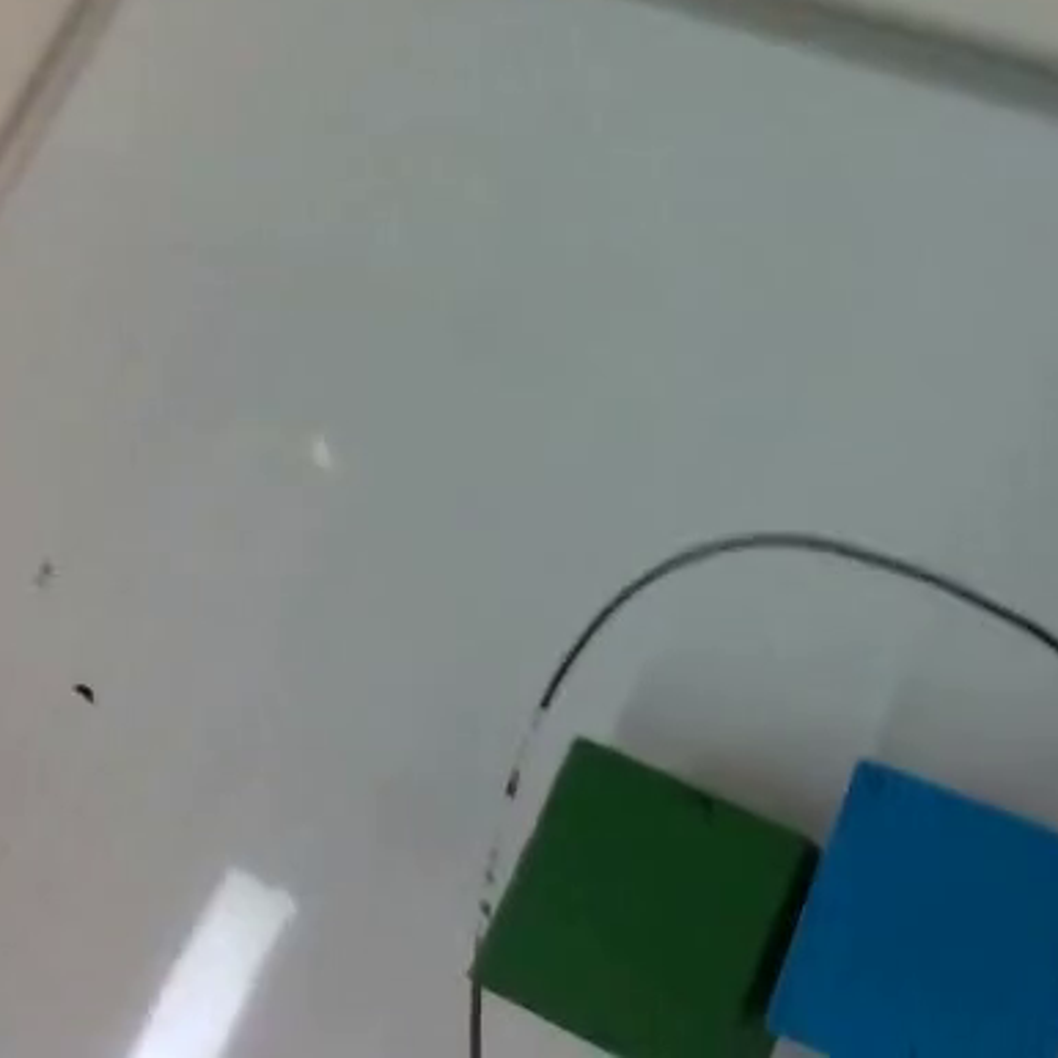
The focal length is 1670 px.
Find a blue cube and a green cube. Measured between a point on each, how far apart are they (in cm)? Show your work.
Blue cube: at (954, 919), depth ≈ 30.2 cm
Green cube: at (641, 927), depth ≈ 31.5 cm
Offset across the image ≈ 5.7 cm
Depth offset = 31.5 - 30.2 = 1.3 cm
Total distance = sqrt(offset across the image^2 + depth offset^2) = sqrt(5.7^2 + 1.3^2) = 5.8 cm
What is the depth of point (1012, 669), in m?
0.37
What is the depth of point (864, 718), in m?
0.38
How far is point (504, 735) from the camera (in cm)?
39.2
